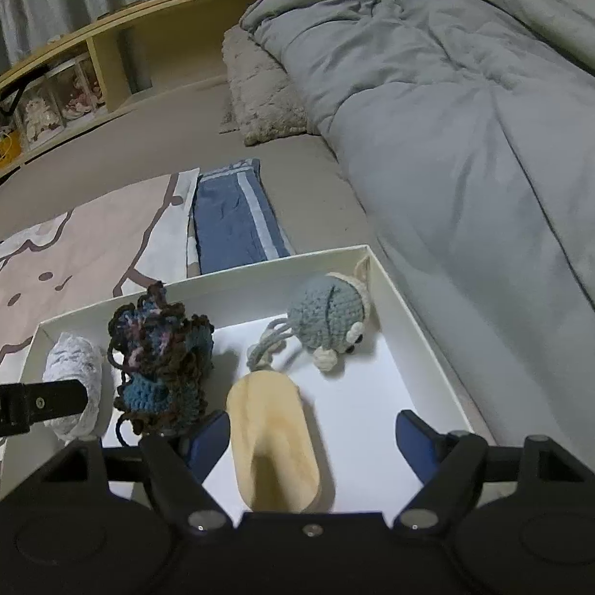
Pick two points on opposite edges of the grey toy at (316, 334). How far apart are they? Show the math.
Real size ≈ 4.3 cm
Edges: (288, 309), (337, 353)
Size in the image = √((337 − 288)² + (353 − 309)²) = 66 px
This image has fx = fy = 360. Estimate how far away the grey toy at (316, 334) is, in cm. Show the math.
Depth = focal length × real size / size in the image = 360 × 4.3 / 66 = 23.5 cm
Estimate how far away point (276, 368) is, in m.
0.24
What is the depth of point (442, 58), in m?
0.34
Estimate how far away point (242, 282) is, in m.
0.25
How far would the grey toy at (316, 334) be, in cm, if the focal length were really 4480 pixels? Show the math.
Depth = focal length × real size / size in the image = 4480 × 4.3 / 66 = 291.9 cm
